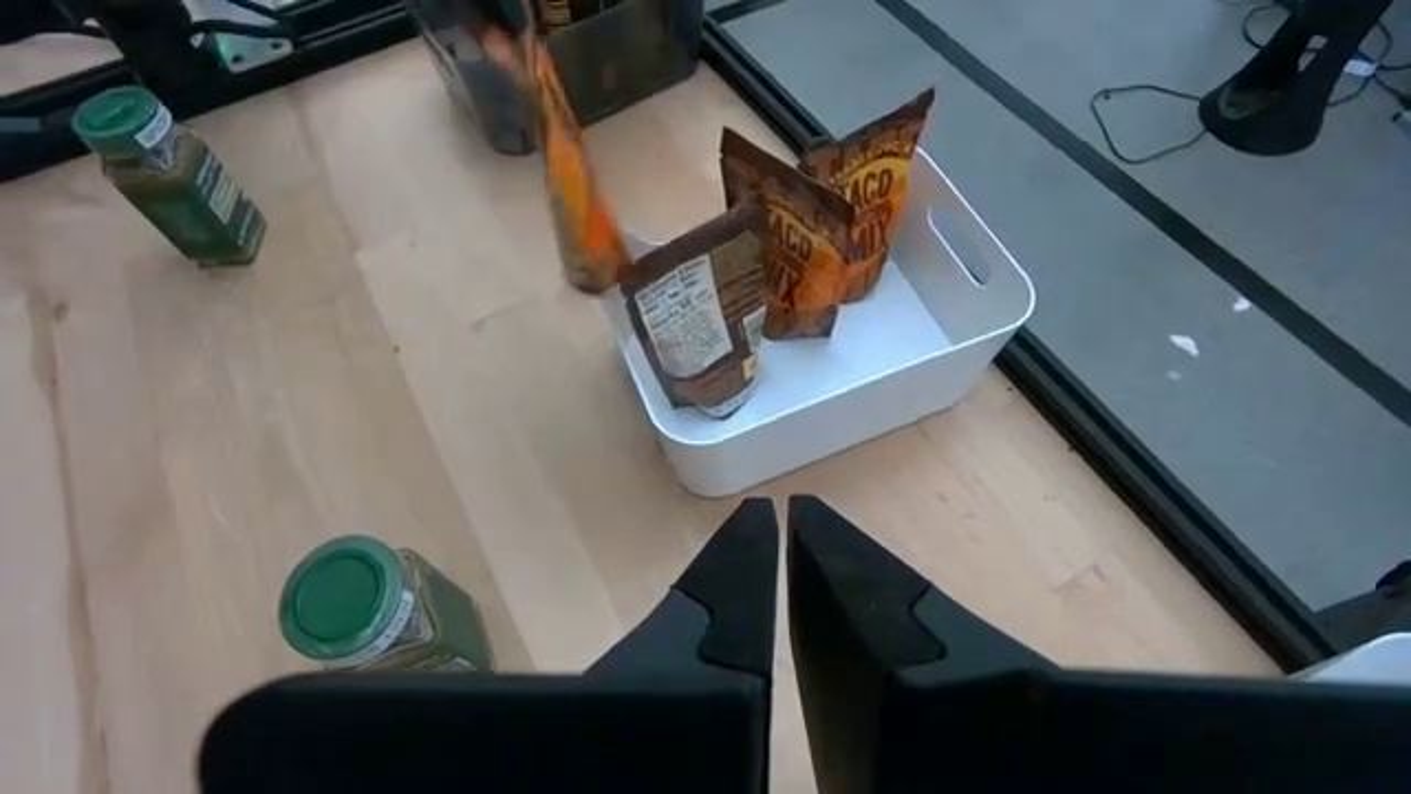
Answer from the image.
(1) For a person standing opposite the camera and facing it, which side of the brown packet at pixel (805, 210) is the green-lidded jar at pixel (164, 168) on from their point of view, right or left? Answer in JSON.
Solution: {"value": "right"}
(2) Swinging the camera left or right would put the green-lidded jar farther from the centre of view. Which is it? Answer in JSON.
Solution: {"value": "right"}
